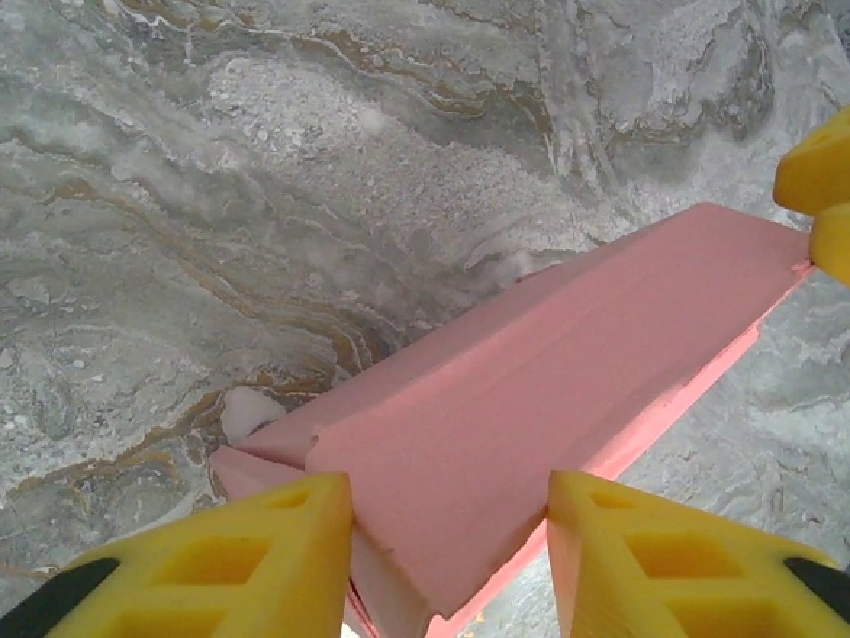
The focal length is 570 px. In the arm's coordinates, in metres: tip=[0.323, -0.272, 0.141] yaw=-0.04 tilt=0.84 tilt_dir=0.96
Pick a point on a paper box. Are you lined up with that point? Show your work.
Paper box: at (550, 377)
Where the gripper would land, going straight down: (436, 502)
Error right in the image ≈ 0.032 m
Error up in the image ≈ 0.022 m
Image right, in the arm's axes = (cos(yaw), sin(yaw)) = (cos(-0.04), sin(-0.04)) = (0.999, -0.040)
Image up, in the arm's axes = (-sin(yaw), cos(yaw)) = (0.040, 0.999)
Move = error right × image right + error up × image up = 0.032 × (0.999, -0.040) + 0.022 × (0.040, 0.999) = (0.033, 0.021) m
Target = tip + move = (0.323, -0.272) + (0.033, 0.021) = (0.356, -0.251) m
Length of the move = √(0.033² + 0.021²) = 0.039 m
Lined up (within 0.02 m)? 0.039 ≥ 0.02, so no
